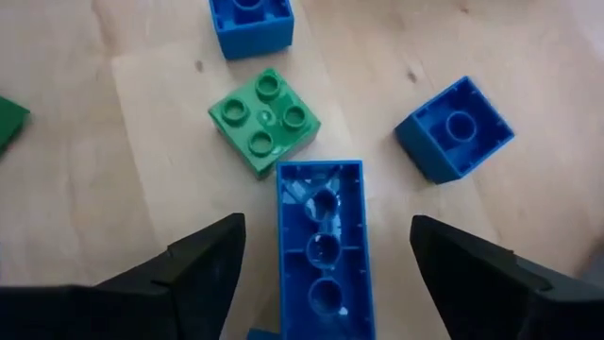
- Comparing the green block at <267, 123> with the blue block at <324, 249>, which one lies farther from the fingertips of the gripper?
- the green block
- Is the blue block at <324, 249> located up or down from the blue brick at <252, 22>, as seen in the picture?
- down
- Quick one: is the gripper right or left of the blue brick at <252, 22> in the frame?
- right
